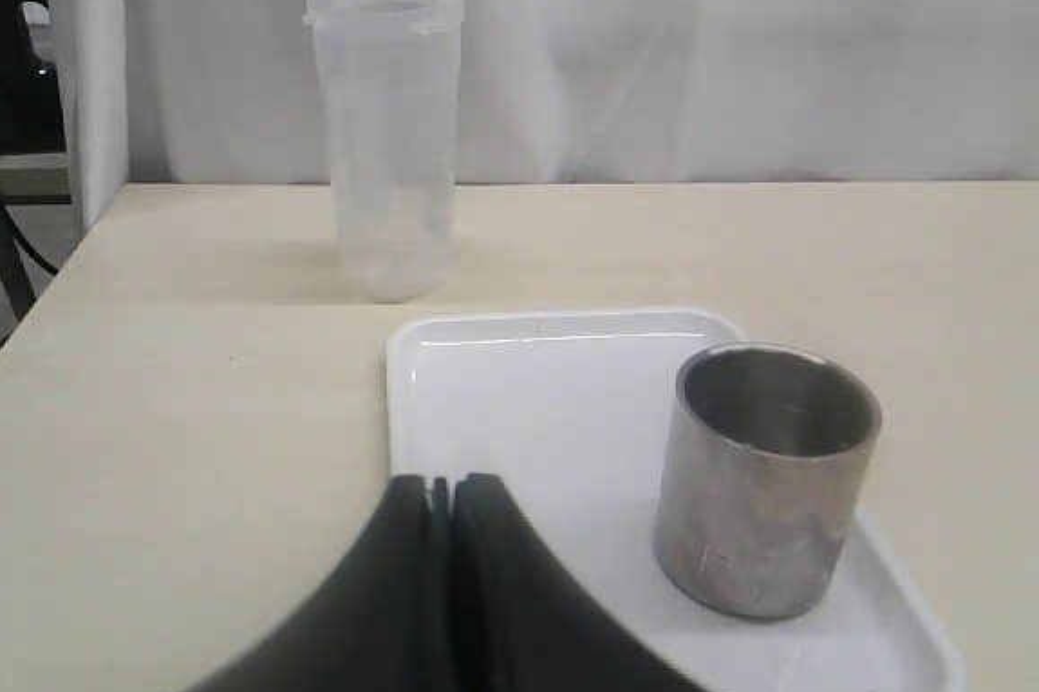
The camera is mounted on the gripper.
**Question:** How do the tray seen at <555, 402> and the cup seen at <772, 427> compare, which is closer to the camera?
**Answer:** the cup

